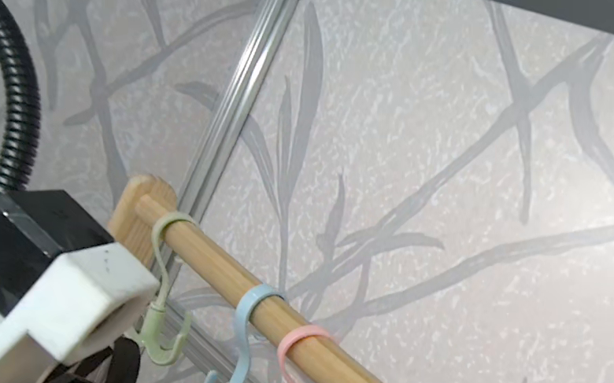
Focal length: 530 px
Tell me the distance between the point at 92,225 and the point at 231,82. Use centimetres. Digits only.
67.9
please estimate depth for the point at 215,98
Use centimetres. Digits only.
86.8
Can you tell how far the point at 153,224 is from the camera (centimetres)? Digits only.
54.5
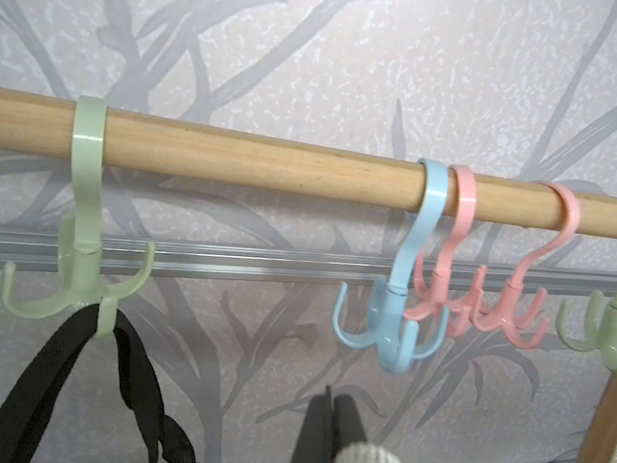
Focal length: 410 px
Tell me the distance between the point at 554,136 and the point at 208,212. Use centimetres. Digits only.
49.2
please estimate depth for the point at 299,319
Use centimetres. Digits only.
58.8
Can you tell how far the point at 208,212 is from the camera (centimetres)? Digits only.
49.7
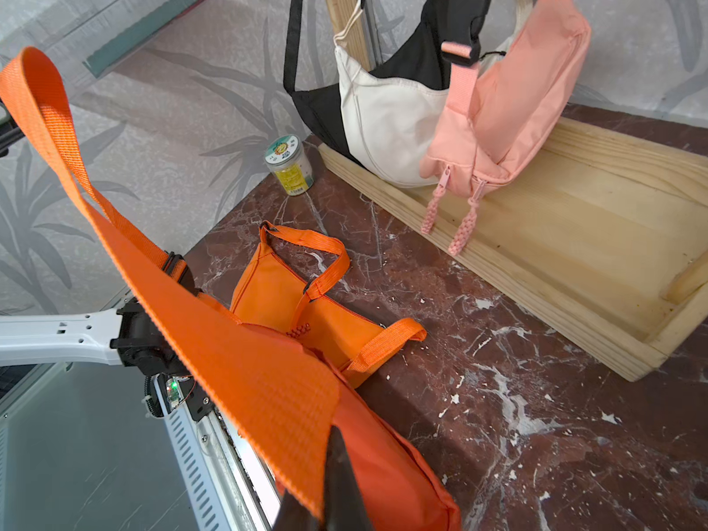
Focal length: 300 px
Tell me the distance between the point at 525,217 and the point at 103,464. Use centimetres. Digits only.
76.6
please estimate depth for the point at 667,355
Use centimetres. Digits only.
30.9
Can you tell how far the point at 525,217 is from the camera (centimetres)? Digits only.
46.6
